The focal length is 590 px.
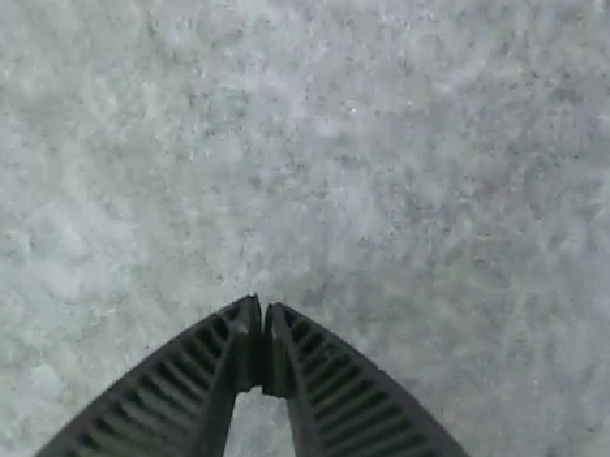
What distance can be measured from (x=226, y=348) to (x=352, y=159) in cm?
6.0

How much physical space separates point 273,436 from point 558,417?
0.068 m

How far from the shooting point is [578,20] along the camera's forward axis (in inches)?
6.06

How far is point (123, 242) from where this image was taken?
0.141 m

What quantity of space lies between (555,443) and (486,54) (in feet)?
0.321

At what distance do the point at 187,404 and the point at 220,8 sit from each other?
0.332 feet

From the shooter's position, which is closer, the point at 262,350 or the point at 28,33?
the point at 262,350

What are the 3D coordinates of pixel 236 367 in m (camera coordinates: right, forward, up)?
(-0.013, 0.114, -0.027)

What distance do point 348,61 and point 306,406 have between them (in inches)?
3.56

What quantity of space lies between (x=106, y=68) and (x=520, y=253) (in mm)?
113

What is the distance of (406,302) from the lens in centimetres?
14.3

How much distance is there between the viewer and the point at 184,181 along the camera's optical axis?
0.144 metres

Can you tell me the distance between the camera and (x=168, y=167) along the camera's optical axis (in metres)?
0.144

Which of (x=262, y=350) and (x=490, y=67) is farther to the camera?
(x=490, y=67)

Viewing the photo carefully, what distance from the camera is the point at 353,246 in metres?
0.144

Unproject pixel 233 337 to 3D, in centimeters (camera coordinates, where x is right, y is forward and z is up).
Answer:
(-1.4, 11.3, -2.1)

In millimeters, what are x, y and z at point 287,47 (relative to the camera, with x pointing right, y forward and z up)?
(-5, 151, 47)

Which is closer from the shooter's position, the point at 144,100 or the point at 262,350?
the point at 262,350

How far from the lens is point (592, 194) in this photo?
14.8 centimetres

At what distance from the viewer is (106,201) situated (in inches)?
5.58

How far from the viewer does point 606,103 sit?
0.497 ft
